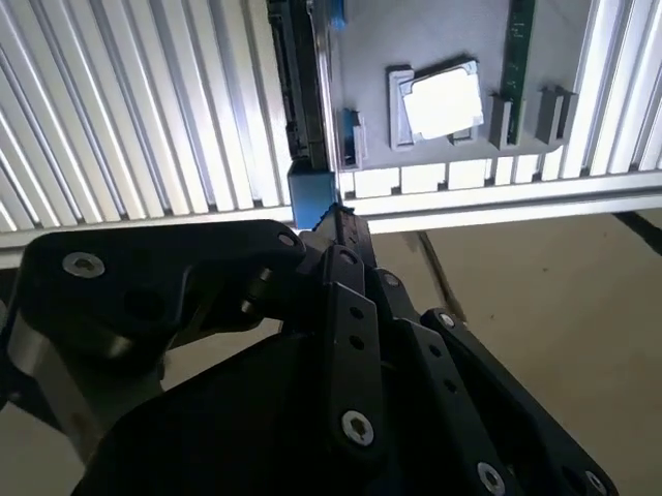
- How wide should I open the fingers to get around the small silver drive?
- 5.4 cm
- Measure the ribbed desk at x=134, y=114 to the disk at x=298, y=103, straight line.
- 22.3 cm
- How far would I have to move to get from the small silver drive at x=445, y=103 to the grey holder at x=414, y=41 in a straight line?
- 4.8 cm
